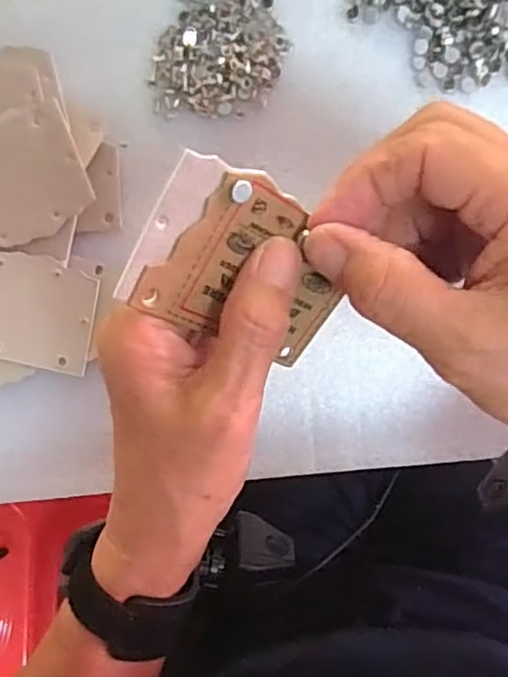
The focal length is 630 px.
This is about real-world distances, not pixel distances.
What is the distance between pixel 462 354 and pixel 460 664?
200mm

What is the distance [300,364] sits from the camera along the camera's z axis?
0.32 meters

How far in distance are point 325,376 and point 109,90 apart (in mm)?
189

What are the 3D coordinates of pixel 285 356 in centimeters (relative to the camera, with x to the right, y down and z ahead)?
(1.2, 1.0, 25.8)

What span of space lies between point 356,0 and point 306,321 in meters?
0.19

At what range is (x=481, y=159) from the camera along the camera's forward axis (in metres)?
0.20

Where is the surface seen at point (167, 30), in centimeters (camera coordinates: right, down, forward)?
(-4.7, -15.2, 35.4)

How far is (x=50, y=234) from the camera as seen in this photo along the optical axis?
329 millimetres

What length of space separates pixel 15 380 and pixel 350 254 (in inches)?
8.08

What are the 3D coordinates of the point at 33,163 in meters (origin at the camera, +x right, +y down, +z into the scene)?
(-0.111, -0.082, 0.326)

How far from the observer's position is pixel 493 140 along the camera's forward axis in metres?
0.20

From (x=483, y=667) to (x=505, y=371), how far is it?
19.6 centimetres

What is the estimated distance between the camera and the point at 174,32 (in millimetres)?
353

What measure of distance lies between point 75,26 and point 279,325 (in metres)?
0.24

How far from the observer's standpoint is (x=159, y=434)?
0.21m

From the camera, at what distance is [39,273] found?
1.084 ft

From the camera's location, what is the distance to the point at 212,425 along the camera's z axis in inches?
8.25

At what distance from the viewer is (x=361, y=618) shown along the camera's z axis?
35.6cm
